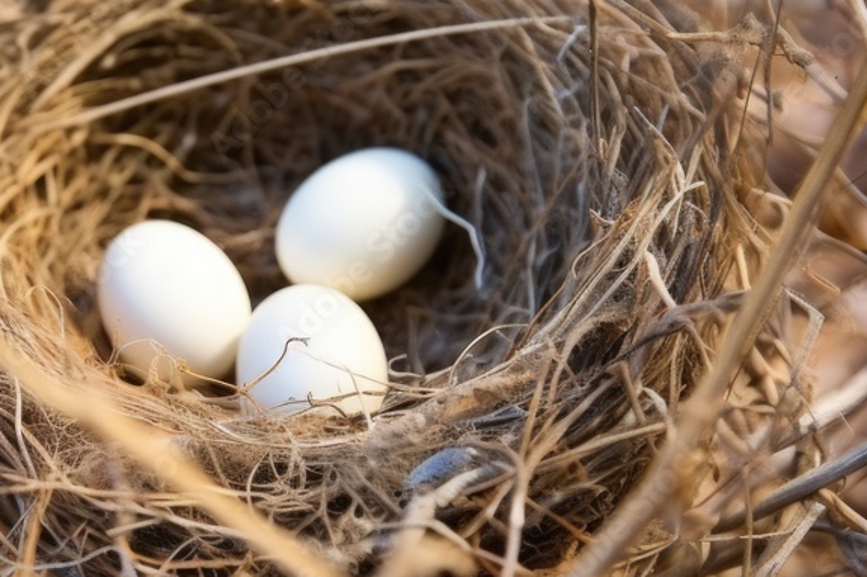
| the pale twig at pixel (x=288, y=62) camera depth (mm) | 213 |
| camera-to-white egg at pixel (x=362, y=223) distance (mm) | 214 |
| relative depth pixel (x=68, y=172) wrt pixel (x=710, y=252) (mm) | 54 |
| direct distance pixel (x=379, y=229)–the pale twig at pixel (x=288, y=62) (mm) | 25 |
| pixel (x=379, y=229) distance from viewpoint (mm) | 215 |
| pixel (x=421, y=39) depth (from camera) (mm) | 225 |
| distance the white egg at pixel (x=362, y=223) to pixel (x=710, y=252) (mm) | 51 |
